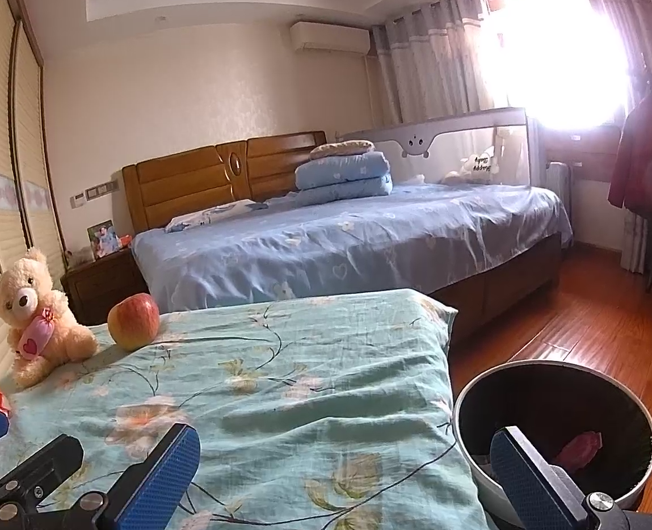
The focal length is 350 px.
Query: Tell me if the pink scrap at pixel (x=583, y=448) is farther away than point (x=95, y=268).
Result: No
Query: What distance is the round bin at pixel (x=551, y=365) from the camera at? Measure in inches. Tell me briefly.
Result: The camera sees the round bin at pixel (x=551, y=365) at a depth of 12.0 inches.
Query: Depth estimate for point (x=161, y=407), please. Measure in inches. Tell me briefly.
Result: The distance between the lens and point (x=161, y=407) is 12.6 inches.
Query: Depth estimate for point (x=218, y=274), please. Measure in inches. Tell me briefly.
Result: Seen from the camera, point (x=218, y=274) lies at a depth of 27.3 inches.
Query: Estimate the real-world distance between point (x=95, y=268) and the pink scrap at pixel (x=583, y=448). Measure in inches. Tell me briefly.
Result: As the crow flies, point (x=95, y=268) to the pink scrap at pixel (x=583, y=448) is 96.2 inches.
Query: Is the camera more than 25 inches away from point (x=361, y=263)?
Result: Yes
Query: Which has the larger depth value, point (x=100, y=508) or point (x=277, y=529)? Tell me briefly.
Result: Checking point (x=100, y=508) against point (x=277, y=529), the farther from the camera turns out to be point (x=277, y=529).
Query: How far is point (x=480, y=41) from me, looking through this camera? Measure in inches. Tell me briefly.
Result: Point (x=480, y=41) sits 87.4 inches from the camera.
